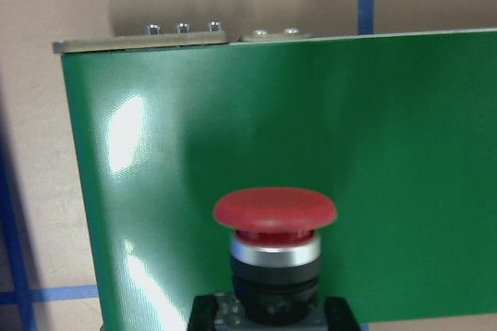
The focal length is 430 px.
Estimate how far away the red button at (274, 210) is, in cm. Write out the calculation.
Actual size: about 4.4 cm
Opposite edges: (214, 210), (335, 210)
Apparent size = 335 - 214 = 121 px
Depth = focal length * actual size / apparent size = 430 * 4.4 / 121 = 15.6 cm
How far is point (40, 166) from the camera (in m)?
0.279
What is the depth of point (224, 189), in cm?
21.5
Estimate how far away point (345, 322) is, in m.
0.136
